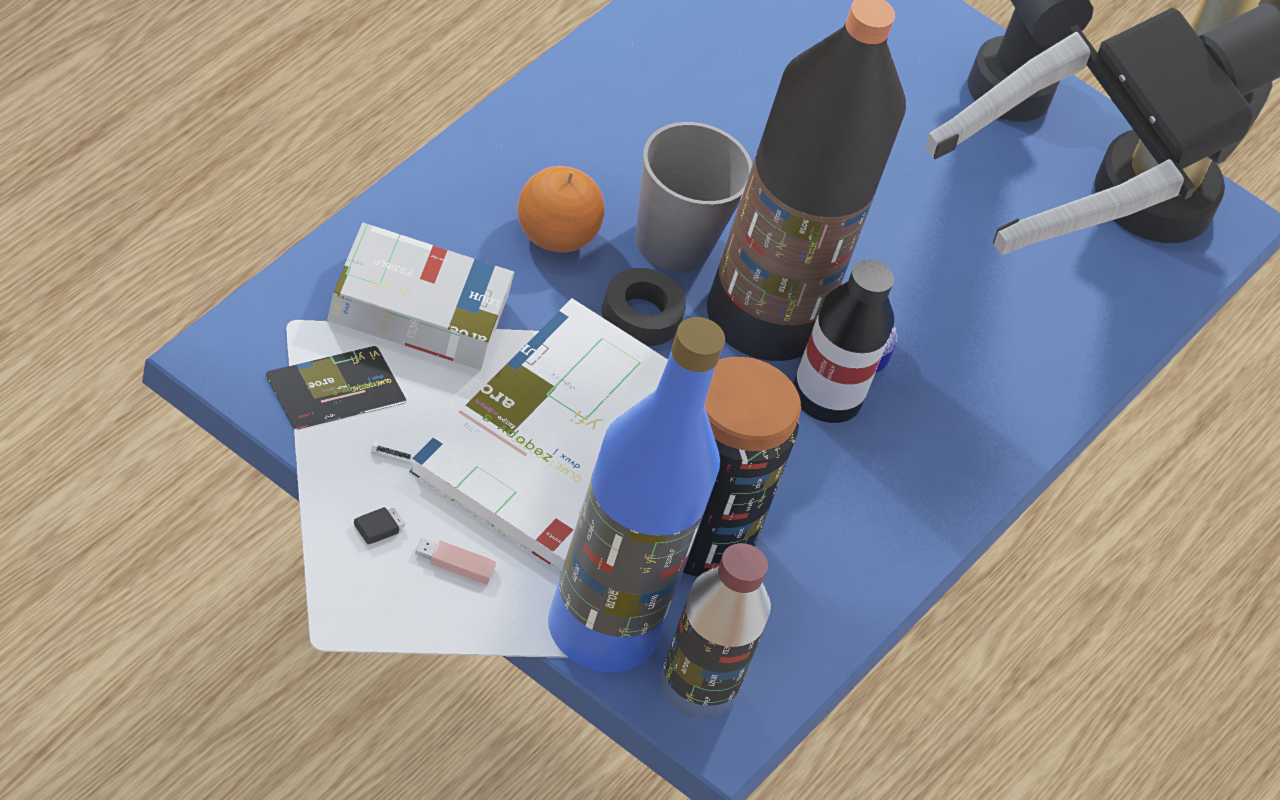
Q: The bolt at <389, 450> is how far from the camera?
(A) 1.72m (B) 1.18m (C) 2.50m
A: (C)
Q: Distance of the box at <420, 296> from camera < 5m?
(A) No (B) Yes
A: (B)
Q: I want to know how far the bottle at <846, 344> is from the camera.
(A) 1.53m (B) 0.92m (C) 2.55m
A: (C)
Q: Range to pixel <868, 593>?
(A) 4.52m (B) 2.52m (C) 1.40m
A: (B)
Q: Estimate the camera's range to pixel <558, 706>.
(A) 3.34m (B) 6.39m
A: (A)
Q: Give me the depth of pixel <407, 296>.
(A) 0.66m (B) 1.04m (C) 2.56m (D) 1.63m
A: (C)
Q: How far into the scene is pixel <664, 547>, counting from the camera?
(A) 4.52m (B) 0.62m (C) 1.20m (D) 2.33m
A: (D)
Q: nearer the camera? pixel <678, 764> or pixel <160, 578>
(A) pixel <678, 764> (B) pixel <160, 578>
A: (A)
